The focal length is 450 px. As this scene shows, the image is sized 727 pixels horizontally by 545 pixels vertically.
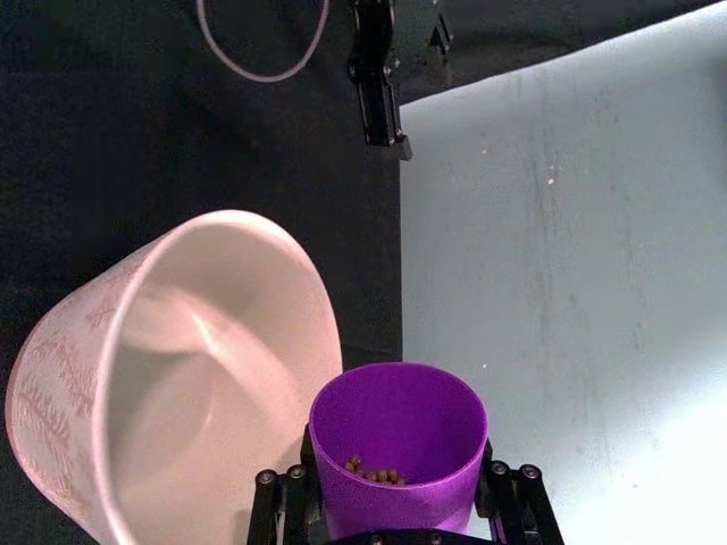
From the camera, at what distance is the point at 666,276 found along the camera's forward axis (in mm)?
688

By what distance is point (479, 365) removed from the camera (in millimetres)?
774

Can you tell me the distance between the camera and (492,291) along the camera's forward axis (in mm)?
794

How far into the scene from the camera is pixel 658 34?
2.553ft

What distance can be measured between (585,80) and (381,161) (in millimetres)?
527

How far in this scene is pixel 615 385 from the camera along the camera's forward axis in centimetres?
68.2

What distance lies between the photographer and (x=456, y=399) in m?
0.15

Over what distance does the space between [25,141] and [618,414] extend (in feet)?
2.52

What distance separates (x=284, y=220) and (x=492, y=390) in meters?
0.56

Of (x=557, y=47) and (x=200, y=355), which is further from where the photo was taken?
(x=557, y=47)

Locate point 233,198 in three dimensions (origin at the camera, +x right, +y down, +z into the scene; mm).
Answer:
(-82, -48, 283)

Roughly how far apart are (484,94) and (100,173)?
0.84m

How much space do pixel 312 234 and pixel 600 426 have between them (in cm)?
57.3

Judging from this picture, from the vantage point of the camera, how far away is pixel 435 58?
1.047ft

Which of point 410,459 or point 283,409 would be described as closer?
point 410,459

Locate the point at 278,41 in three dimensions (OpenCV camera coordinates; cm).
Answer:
(-6.6, -18.2, 35.0)

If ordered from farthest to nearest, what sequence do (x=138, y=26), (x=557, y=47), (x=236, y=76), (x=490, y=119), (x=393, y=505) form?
(x=490, y=119)
(x=557, y=47)
(x=236, y=76)
(x=138, y=26)
(x=393, y=505)

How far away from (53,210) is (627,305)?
2.480 ft

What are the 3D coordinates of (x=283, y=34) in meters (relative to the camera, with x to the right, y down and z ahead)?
(-0.063, -0.191, 0.356)

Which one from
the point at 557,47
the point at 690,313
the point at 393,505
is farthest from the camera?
the point at 557,47

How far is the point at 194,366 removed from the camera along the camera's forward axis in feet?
0.75

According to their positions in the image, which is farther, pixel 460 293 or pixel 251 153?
pixel 460 293

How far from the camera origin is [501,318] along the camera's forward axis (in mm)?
777
